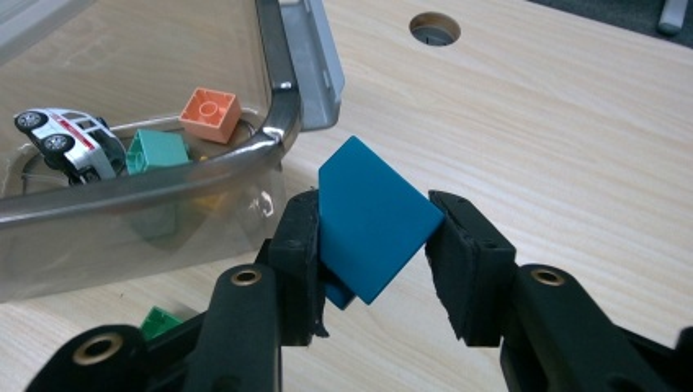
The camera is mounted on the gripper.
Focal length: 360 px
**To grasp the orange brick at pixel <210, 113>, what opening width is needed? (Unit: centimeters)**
Approximately 3.8 centimeters.

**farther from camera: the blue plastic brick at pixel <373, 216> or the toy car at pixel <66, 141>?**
The toy car.

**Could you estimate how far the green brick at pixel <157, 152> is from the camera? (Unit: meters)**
Approximately 0.237 meters.

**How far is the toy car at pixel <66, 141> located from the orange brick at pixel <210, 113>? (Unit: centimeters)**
Approximately 9.0 centimeters.

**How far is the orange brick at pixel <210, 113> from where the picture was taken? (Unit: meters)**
Approximately 0.265 meters.

